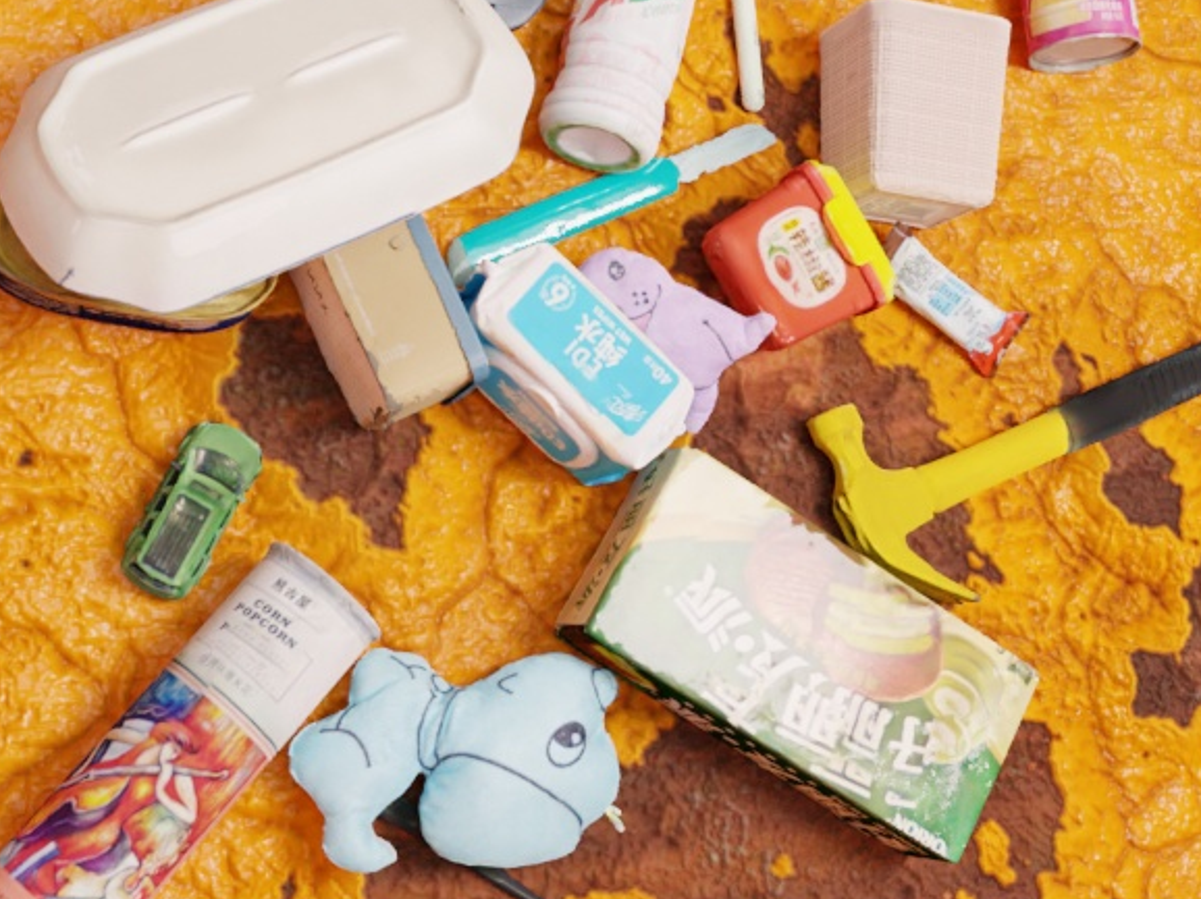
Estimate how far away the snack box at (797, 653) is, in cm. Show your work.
Opposite edges: (608, 529), (995, 781)
Actual span ≈ 24.5 cm
Span in pixels = √((995 - 608)² + (781 - 529)²) = 462 px
Focal length ≈ 1910 px
Distance from the camera = focal length · actual span / span in pixels = 1910 · 24.5 / 462 = 101.3 cm
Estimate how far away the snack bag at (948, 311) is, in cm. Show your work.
Opposite edges: (886, 241), (1018, 331)
Actual span ≈ 9.3 cm
Span in pixels = √((1018 - 886)² + (331 - 241)²) = 160 px
Distance from the camera = focal length · actual span / span in pixels = 1910 · 9.3 / 160 = 111.0 cm
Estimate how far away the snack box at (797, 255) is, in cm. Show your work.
Opposite edges: (783, 176), (864, 313)
Actual span ≈ 8.9 cm
Span in pixels = √((864 - 783)² + (313 - 176)²) = 159 px
Distance from the camera = focal length · actual span / span in pixels = 1910 · 8.9 / 159 = 106.9 cm
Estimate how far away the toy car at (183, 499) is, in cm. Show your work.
Opposite edges: (237, 428), (146, 591)
Actual span ≈ 9.3 cm
Span in pixels = √((237 - 146)² + (591 - 428)²) = 187 px
Distance from the camera = focal length · actual span / span in pixels = 1910 · 9.3 / 187 = 95.0 cm
